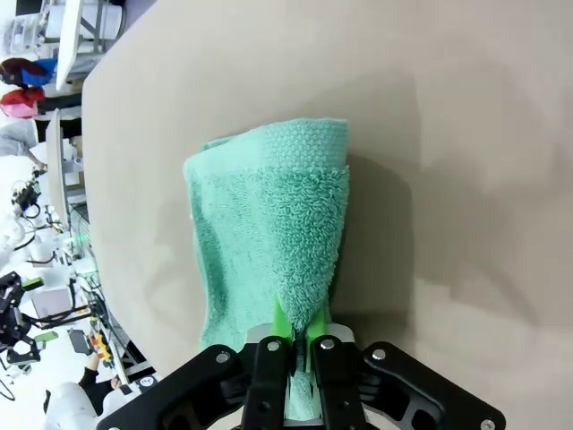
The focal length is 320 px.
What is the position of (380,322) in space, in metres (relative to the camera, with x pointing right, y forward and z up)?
(0.053, 0.175, -0.058)

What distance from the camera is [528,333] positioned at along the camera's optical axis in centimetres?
11.4

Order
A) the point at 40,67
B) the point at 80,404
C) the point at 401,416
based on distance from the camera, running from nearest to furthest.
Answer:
the point at 401,416 < the point at 80,404 < the point at 40,67

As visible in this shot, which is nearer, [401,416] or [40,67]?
[401,416]

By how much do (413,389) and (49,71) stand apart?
186.30 inches

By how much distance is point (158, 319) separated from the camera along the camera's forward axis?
45.4cm

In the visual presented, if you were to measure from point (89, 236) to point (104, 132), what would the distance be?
1.358m

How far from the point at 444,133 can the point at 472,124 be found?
1.4cm

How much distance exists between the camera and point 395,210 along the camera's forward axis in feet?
0.515

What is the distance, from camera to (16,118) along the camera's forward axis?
10.302 ft

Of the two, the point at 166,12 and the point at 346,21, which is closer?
the point at 346,21

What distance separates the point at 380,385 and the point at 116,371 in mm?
2217

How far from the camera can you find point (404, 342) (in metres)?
0.165

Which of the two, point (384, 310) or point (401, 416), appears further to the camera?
point (384, 310)

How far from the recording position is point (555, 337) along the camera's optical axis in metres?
0.104

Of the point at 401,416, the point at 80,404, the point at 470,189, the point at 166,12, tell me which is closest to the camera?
the point at 401,416

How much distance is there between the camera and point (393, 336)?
17.0cm

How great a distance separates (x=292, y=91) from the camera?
0.620 feet

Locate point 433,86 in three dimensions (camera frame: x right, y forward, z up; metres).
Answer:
(0.067, 0.129, 0.061)

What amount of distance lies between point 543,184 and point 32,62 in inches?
187.63

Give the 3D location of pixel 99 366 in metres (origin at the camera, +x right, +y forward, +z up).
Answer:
(-1.303, 1.836, -1.012)

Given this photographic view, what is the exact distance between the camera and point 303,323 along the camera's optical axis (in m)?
0.123

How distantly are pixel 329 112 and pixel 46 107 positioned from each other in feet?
16.766
